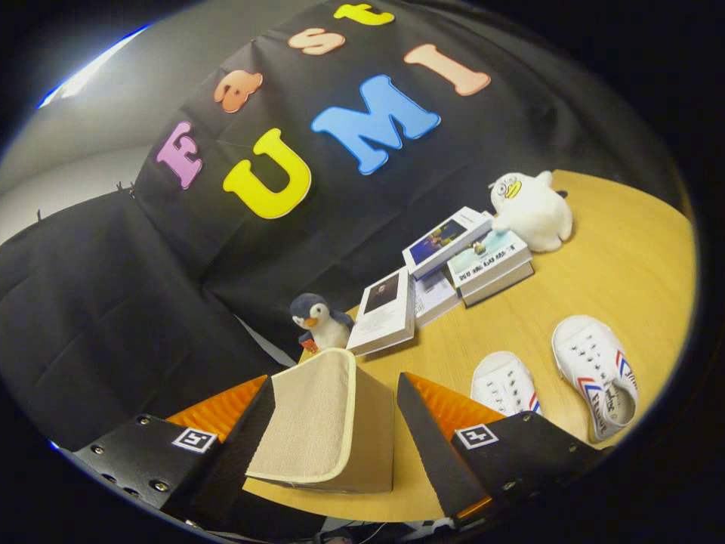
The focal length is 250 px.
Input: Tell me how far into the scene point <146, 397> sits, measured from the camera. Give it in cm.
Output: 50.6 centimetres, roughly.
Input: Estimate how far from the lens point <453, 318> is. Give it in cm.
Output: Approximately 50.0 centimetres.
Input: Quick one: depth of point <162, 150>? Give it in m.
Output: The camera is 0.807 metres from point <162, 150>.
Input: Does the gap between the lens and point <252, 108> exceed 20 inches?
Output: yes
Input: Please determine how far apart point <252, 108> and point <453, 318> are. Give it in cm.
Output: Just about 108.4 centimetres.
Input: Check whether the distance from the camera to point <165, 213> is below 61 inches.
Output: yes
